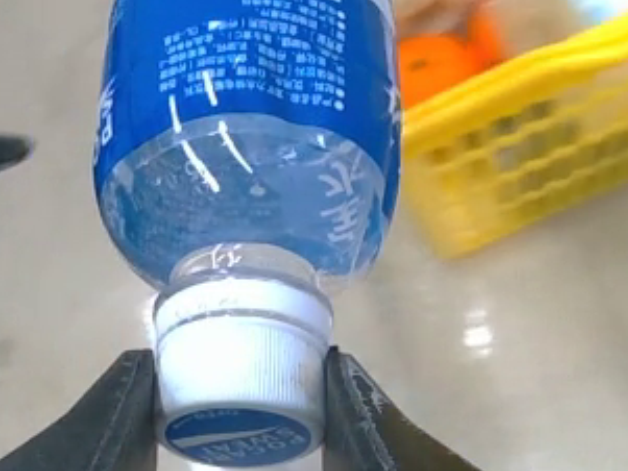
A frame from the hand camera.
From this vantage point, how far off is the spot at (203,340)? Give it in mm. Answer in a sentence.
Answer:
The spot at (203,340) is at a depth of 134 millimeters.
Distance to the spot at (558,294) exceeds distance to the spot at (266,98) by how much? Give it in mm. Answer in a sentence.
Answer:
The depth of the spot at (558,294) exceeds that of the spot at (266,98) by 380 millimeters.
Would the spot at (399,392) be farther from the viewpoint than the spot at (322,346)?
Answer:
Yes.
What's the spatial distance between the spot at (272,234) and the spot at (322,346)? Give it in mm. Answer in a sentence.
Answer:
The vector from the spot at (272,234) to the spot at (322,346) has a length of 22 millimeters.
depth of the spot at (272,234)
Give it in mm. Answer in a sentence.
Answer:
In camera coordinates, the spot at (272,234) has a depth of 149 millimeters.
From the camera, how far is the spot at (245,303)? Give it in mm. Answer in a sentence.
Answer:
The spot at (245,303) appears at a camera distance of 137 millimeters.
